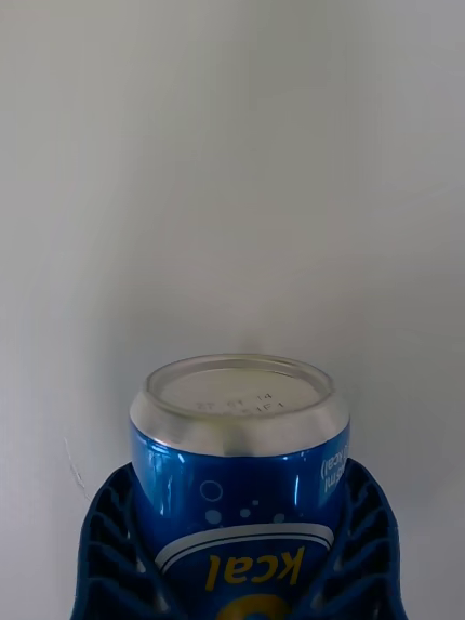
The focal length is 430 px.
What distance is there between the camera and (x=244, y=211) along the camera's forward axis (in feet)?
0.432

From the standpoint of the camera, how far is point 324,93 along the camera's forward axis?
12.4 cm

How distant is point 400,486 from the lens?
0.134m

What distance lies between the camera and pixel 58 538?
0.156 m

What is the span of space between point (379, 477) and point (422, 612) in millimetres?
51

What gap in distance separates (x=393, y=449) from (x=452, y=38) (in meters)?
0.121

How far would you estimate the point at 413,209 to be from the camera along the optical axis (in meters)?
0.124

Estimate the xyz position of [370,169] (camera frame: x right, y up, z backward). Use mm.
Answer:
(40, 41, -125)

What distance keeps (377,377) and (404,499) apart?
42mm

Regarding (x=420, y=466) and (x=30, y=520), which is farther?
(x=30, y=520)

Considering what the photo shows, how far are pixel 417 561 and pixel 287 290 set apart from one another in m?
0.099

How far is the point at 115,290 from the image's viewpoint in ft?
0.463

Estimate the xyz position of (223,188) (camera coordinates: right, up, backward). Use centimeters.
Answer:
(-0.3, 3.7, -13.2)

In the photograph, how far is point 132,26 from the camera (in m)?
0.130

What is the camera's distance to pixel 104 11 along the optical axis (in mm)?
131

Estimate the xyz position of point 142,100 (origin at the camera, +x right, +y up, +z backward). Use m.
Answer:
(-0.028, 0.065, -0.133)

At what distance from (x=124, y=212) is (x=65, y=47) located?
0.178ft

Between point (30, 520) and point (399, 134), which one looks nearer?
point (399, 134)

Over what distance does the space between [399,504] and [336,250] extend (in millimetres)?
85

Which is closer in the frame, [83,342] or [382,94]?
[382,94]

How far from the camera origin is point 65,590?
0.521 ft
